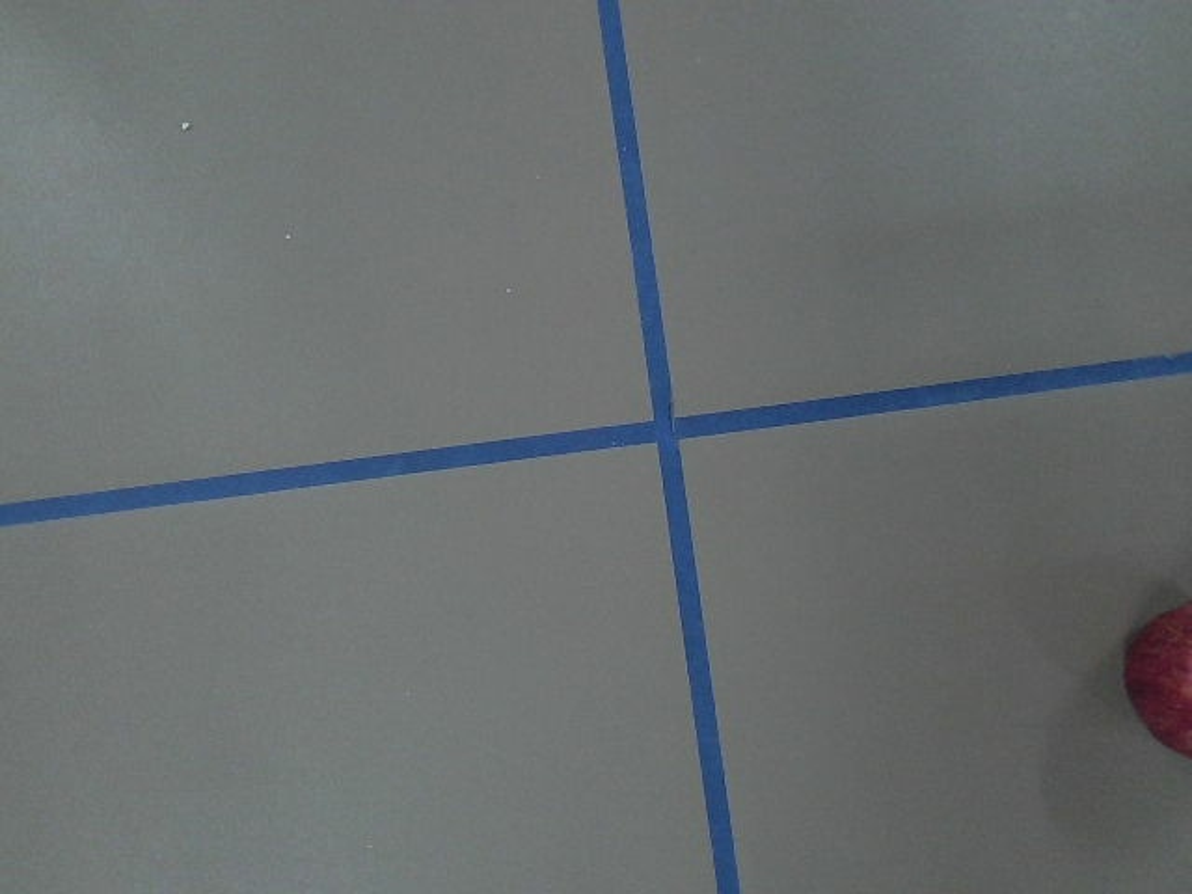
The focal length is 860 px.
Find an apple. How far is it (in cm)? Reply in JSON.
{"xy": [1166, 682], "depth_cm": 37.4}
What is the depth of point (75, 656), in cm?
39.1
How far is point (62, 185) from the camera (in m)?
0.40
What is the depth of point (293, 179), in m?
0.40
